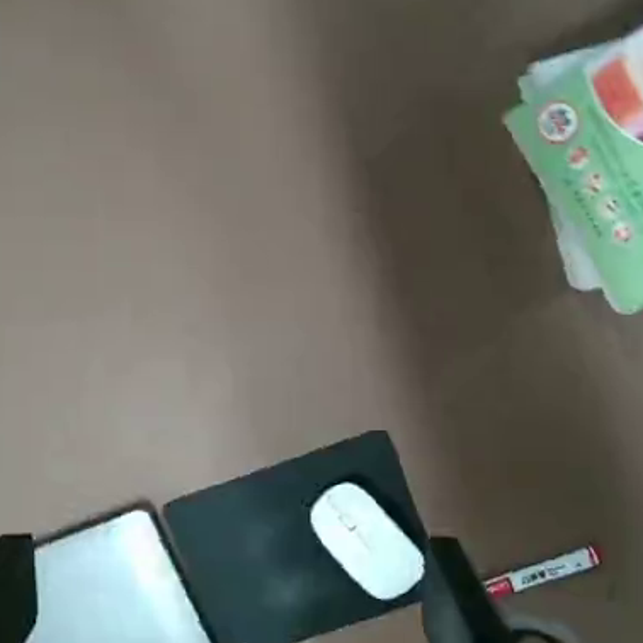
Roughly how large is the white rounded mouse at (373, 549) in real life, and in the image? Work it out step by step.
Physical size ≈ 11.1 cm
Endpoints: (322, 495), (409, 588)
Apparent size = sqrt((409 - 322)^2 + (588 - 495)^2) = 127 px
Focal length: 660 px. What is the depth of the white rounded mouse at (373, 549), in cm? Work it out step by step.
Depth = focal length * physical size / apparent size = 660 * 11.1 / 127 = 57.7 cm
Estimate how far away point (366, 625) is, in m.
0.586
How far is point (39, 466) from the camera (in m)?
0.573
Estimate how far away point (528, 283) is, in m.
0.540
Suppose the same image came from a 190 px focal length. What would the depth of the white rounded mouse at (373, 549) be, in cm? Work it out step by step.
Depth = focal length * physical size / apparent size = 190 * 11.1 / 127 = 16.6 cm
